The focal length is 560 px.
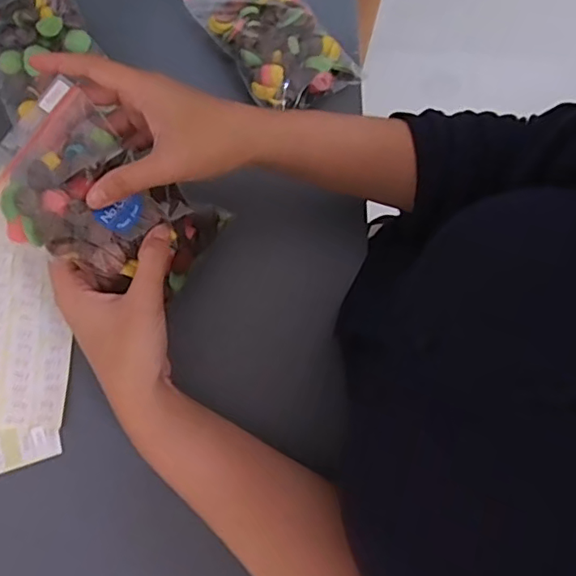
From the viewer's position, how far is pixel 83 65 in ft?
0.96

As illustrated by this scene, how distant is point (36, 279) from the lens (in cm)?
38.8

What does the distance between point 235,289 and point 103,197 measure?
0.14m

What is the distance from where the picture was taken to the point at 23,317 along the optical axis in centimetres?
38.3

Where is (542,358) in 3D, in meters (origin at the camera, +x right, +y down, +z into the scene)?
(0.095, 0.023, 0.238)

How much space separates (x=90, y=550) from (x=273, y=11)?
0.40 m

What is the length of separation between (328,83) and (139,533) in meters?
0.34

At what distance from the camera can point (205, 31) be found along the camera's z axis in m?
0.42

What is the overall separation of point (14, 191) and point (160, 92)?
0.331 feet

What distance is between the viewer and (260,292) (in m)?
0.42

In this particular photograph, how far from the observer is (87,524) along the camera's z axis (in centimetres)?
37.7

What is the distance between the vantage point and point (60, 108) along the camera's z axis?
1.003 feet

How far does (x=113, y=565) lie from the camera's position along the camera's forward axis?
37.6 cm

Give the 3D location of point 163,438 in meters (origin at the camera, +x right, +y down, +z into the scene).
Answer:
(-0.070, 0.078, 0.323)

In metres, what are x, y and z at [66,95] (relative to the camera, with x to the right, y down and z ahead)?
(-0.131, -0.113, 0.302)

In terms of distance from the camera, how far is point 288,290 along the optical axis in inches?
16.60
